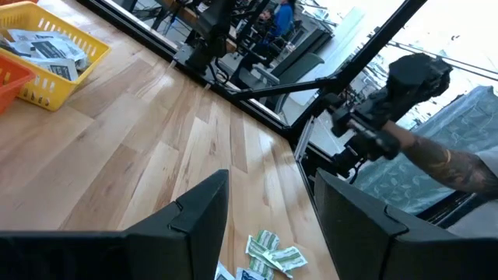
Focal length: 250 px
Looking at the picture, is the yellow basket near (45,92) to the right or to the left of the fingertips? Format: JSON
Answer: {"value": "left"}
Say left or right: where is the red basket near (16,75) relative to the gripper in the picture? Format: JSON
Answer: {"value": "left"}
